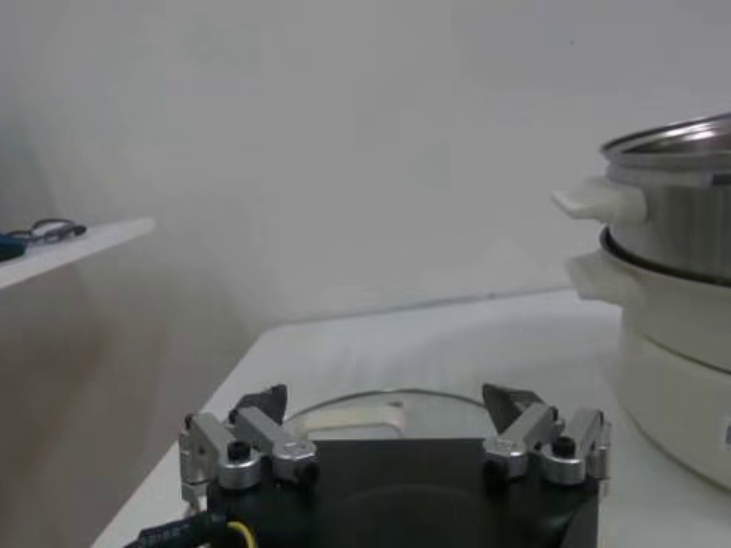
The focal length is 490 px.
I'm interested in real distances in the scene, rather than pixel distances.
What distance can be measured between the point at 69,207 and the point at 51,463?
510 millimetres

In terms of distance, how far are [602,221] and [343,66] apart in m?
0.45

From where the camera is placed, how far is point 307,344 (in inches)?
26.68

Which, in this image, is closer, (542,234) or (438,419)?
(438,419)

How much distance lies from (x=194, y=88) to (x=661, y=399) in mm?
666

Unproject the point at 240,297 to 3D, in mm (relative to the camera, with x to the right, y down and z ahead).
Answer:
(-197, 36, 769)

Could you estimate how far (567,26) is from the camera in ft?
1.98

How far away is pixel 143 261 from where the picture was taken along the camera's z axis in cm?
77.2

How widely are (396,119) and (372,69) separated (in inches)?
2.84

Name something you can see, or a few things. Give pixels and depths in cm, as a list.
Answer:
- cover [356,422]: 34.9 cm
- steamer [728,225]: 25.1 cm

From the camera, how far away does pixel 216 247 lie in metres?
0.75

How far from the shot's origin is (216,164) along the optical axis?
28.12 inches

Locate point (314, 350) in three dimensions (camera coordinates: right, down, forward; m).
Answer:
(-0.068, 0.102, 0.650)

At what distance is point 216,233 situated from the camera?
2.440 feet

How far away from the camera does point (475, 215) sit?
2.252 feet

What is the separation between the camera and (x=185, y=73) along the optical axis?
2.241 feet

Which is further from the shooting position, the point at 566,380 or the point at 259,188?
the point at 259,188

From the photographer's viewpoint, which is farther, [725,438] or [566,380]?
[566,380]
